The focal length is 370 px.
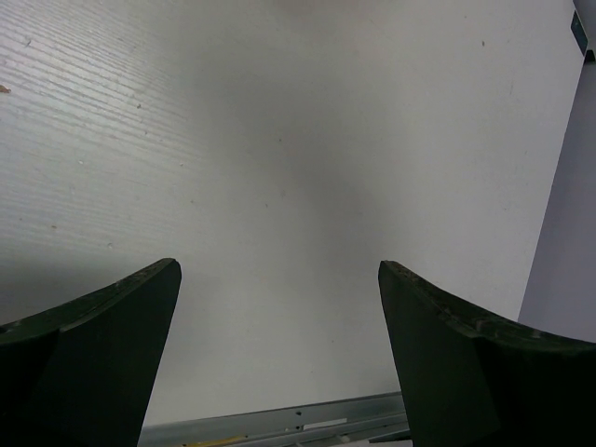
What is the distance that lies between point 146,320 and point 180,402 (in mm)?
206

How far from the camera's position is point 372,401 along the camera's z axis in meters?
0.454

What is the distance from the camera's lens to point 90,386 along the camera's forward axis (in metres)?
0.087

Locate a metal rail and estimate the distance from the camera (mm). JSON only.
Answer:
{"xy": [279, 428], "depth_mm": 363}

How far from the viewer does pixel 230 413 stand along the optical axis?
12.64 inches

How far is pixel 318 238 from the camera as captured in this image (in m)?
0.351

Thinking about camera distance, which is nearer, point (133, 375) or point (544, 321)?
point (133, 375)

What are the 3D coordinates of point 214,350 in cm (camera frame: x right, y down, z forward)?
(-6.3, 10.2, 30.1)

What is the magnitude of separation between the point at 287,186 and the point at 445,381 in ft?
0.810

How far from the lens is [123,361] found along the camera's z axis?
10.3 centimetres

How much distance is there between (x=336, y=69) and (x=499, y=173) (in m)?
0.378

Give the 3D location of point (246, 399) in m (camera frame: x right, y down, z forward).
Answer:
(-0.041, 0.157, 0.330)

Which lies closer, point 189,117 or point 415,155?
point 189,117

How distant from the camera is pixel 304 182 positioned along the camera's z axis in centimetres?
32.9

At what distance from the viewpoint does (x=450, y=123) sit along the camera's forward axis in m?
0.460

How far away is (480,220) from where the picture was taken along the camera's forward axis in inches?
21.72

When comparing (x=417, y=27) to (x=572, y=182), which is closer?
(x=417, y=27)

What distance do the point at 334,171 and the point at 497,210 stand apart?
1.238ft
